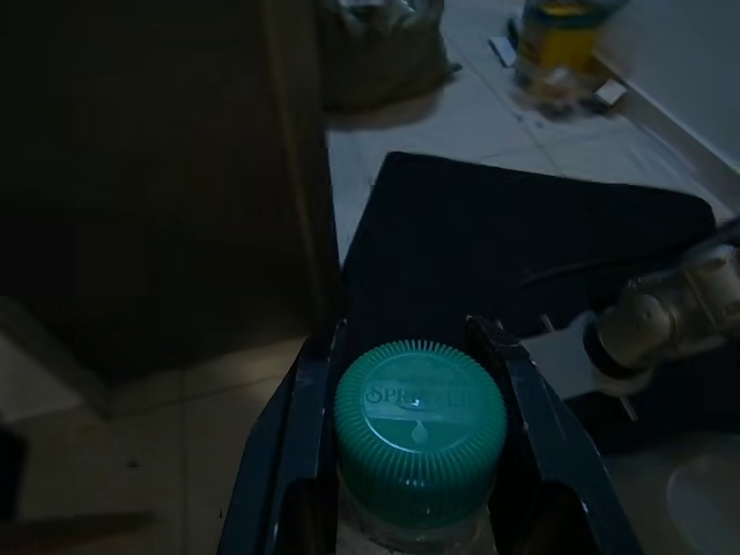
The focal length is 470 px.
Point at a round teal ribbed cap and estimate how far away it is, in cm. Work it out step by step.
Position in the image: (420, 411)
Opposite edges: (420, 341), (420, 527)
Apparent size = 527 - 341 = 186 px
Physical size ≈ 3.0 cm
Depth = focal length · physical size / apparent size = 470 · 3.0 / 186 = 7.6 cm
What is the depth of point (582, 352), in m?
0.366
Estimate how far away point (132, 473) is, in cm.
89.3
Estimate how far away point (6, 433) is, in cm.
94.8
